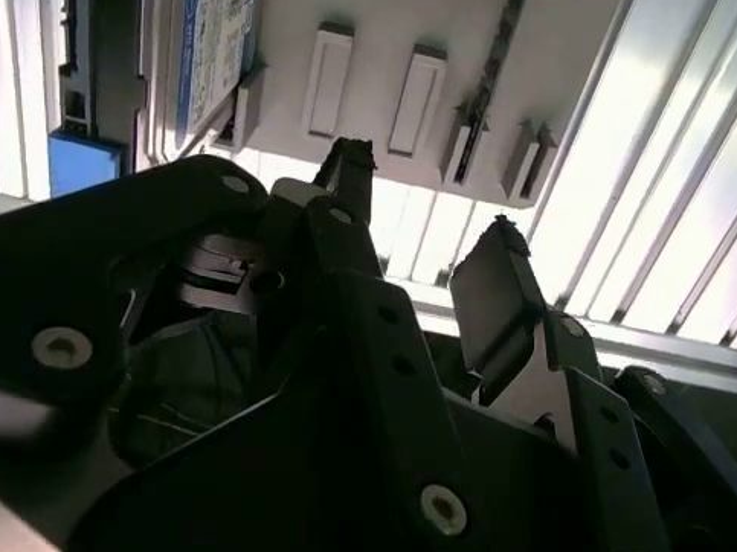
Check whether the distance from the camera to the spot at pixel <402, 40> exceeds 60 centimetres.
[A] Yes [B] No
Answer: [B] No
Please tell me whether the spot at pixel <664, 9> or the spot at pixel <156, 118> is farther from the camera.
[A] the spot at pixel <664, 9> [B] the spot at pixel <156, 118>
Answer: [A] the spot at pixel <664, 9>
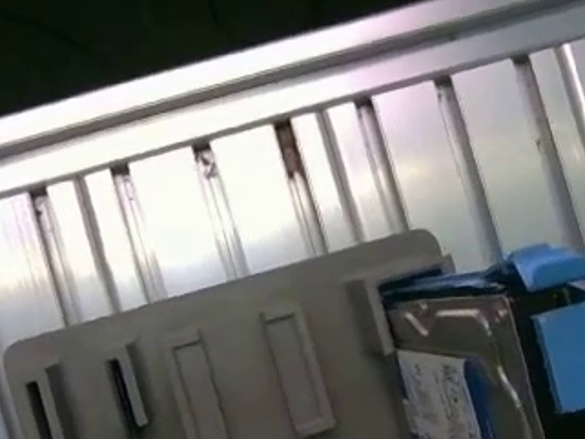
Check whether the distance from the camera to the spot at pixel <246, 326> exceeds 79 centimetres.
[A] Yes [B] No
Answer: [B] No
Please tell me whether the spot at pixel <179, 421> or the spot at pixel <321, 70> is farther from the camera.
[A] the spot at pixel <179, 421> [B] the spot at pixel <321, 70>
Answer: [B] the spot at pixel <321, 70>
